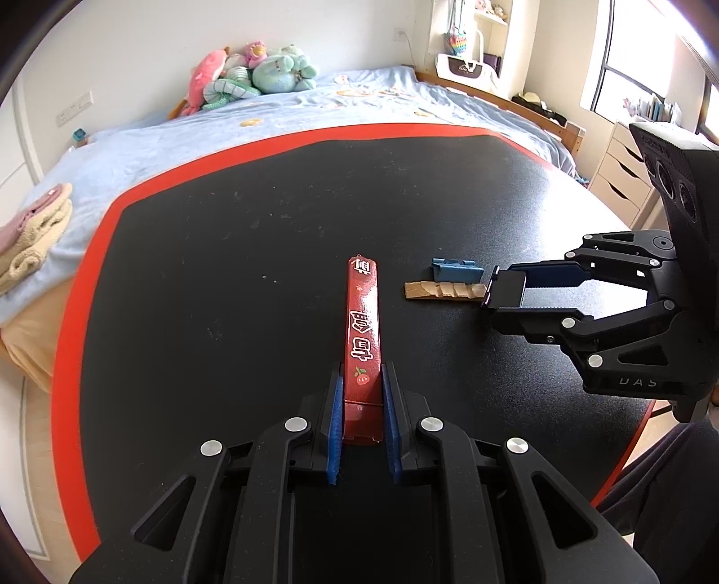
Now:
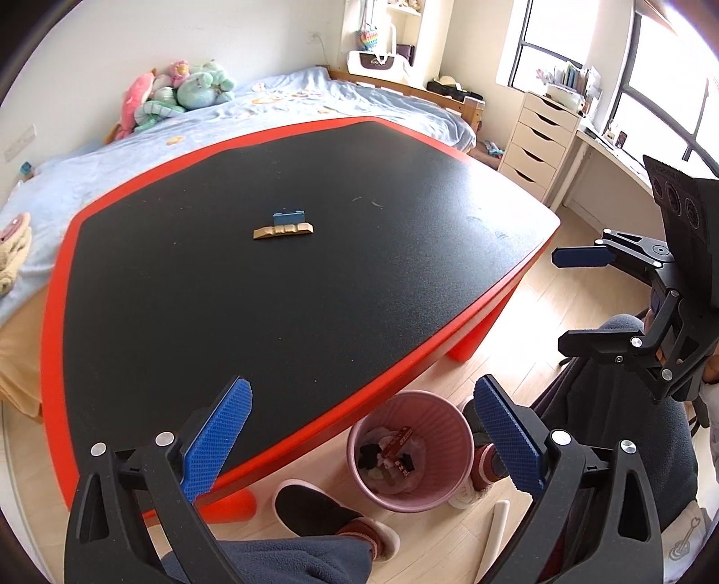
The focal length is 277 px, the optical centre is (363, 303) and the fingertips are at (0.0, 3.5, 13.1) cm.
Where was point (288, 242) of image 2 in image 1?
[458, 311]
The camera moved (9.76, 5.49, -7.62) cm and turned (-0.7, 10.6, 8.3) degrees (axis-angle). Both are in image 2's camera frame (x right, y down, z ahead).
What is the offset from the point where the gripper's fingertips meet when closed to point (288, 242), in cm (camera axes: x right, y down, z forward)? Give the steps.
In image 1: (458, 311)
Lens distortion: small
With the camera's turn undone = (458, 311) rotated by (0.7, -10.6, -8.3) degrees = (404, 298)
Parallax in x = 404 - 288 = 116 px
Pixels from centre = 404 - 363 = 41 px
Depth = (focal length * move right - pixels from centre * move ahead) / parallax = (277 * 9.76 - 41 * (-7.62)) / 116 = (2703.52 - (-312.42)) / 116 = 3015.94 / 116 = 26.0 cm
Right of the camera: about -7.3 cm
Down from the camera: about -6.0 cm
From the fingertips = (right, down, depth) - fingertips = (-7.3, -6.0, 26.0) - (0.0, 3.5, 13.1) = (-7.3, -9.5, 12.9) cm
Would the fingertips close on that exact spot? no
